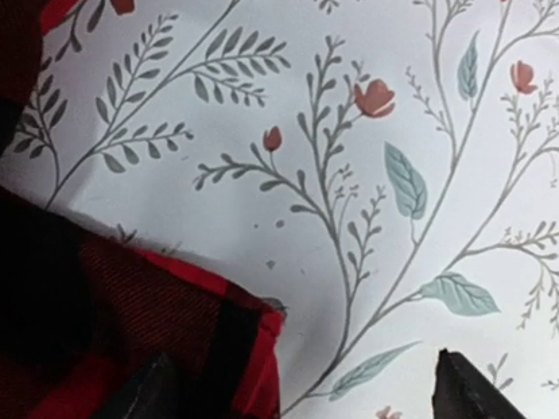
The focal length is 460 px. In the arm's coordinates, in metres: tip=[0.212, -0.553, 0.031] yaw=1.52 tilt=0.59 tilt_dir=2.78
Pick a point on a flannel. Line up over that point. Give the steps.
Flannel: pixel (18, 317)
Where the gripper would land: (287, 339)
Error right in the image ~ -0.072 m
Error up in the image ~ 0.007 m
Image right, in the arm's axes = (cos(yaw), sin(yaw)) = (cos(1.52), sin(1.52)) = (0.051, 0.999)
Image up, in the arm's axes = (-sin(yaw), cos(yaw)) = (-0.999, 0.051)
Move = error right * image right + error up * image up = -0.072 * (0.051, 0.999) + 0.007 * (-0.999, 0.051) = (-0.011, -0.072) m
Target = tip + move = (0.212, -0.553) + (-0.011, -0.072) = (0.201, -0.625) m
Distance to move = sqrt((-0.011)**2 + (-0.072)**2) = 0.073 m
Lined up before moving (within 0.02 m)? 0.073 >= 0.02, so no
